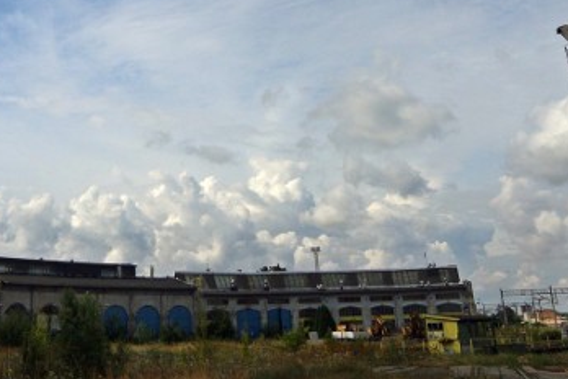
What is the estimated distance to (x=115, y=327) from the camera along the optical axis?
75.1 feet

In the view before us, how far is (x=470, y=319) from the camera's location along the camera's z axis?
44915 millimetres

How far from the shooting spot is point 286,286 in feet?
247

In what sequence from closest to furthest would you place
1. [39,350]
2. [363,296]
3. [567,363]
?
[39,350] < [567,363] < [363,296]

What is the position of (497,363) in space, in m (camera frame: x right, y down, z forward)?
(9.12, 7.47, 32.46)

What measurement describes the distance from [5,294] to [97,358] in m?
37.7

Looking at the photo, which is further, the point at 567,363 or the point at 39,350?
the point at 567,363

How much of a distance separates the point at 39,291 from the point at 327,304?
30.6 metres

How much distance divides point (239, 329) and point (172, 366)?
49.2m

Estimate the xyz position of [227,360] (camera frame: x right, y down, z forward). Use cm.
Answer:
(-217, 598, 2501)

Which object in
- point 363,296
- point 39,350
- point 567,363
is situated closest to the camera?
point 39,350

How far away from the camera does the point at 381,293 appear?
7445cm

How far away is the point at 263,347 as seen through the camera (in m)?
38.0

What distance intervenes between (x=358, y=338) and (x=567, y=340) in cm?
1451

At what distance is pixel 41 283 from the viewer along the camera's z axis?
177 feet

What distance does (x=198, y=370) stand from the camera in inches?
767

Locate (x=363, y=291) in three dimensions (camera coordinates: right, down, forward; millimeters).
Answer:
(7728, 10276, 74006)

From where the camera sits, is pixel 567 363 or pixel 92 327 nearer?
pixel 92 327

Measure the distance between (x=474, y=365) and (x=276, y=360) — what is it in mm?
8506

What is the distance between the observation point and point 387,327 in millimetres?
59444

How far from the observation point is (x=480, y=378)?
23.2 meters

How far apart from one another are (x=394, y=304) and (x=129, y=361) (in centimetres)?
5723

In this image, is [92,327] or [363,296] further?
[363,296]
